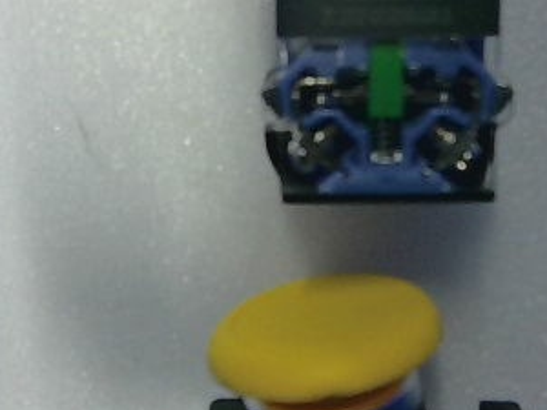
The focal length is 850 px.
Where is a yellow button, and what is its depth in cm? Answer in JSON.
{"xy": [327, 339], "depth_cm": 13.4}
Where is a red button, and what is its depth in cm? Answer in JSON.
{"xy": [378, 95], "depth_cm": 12.4}
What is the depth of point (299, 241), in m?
0.159
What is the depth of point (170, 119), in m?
0.155
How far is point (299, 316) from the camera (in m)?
0.143
